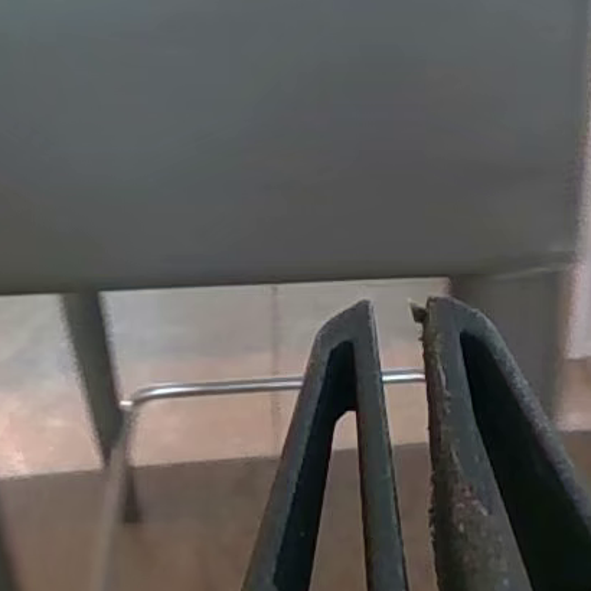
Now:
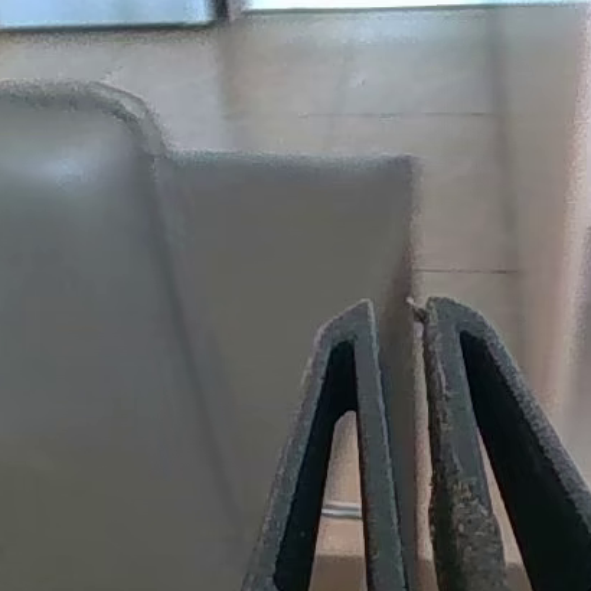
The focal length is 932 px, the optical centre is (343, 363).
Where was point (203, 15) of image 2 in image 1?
hidden
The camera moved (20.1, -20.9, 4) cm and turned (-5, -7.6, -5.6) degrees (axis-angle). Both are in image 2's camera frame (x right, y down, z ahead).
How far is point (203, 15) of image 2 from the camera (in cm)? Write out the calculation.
In image 1: hidden, so can't triangulate
Estimated depth ≈ 239.7 cm
